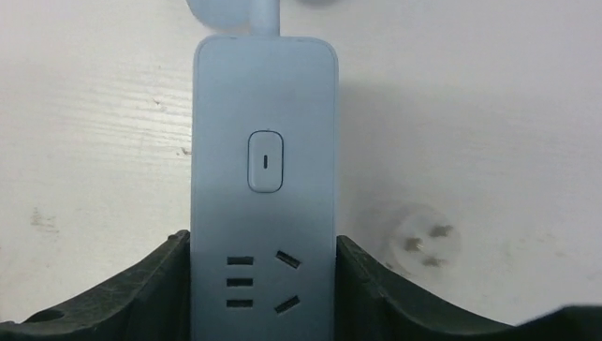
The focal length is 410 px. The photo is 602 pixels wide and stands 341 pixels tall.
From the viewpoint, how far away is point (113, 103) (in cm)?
22.8

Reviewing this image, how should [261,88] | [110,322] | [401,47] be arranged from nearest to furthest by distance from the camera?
[110,322] → [261,88] → [401,47]

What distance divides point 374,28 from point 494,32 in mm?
64

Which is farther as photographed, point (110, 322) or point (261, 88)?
point (261, 88)

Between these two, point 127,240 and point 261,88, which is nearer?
point 261,88

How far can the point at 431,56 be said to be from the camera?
22.8cm

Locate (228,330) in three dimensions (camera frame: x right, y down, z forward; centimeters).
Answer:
(-2.1, 4.6, 11.3)

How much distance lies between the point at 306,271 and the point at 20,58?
8.55 inches

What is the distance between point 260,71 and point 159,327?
2.87 inches

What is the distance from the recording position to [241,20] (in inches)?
8.82

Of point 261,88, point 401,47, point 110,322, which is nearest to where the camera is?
point 110,322

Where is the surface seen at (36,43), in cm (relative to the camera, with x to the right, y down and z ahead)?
(-15.2, -7.3, 22.4)

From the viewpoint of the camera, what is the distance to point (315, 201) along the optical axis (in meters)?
0.118

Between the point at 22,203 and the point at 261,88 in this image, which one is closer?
the point at 261,88

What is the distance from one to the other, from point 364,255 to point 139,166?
163mm

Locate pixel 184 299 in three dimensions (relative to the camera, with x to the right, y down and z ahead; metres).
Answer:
(-0.033, 0.036, 0.111)

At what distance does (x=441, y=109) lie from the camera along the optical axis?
230 millimetres

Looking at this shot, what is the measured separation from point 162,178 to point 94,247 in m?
0.062

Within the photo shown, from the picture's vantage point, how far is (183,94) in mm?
228

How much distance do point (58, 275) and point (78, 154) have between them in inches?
3.06

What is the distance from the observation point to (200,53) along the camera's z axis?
0.116m

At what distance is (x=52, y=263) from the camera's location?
0.237 metres

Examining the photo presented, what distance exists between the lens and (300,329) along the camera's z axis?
11.5 centimetres
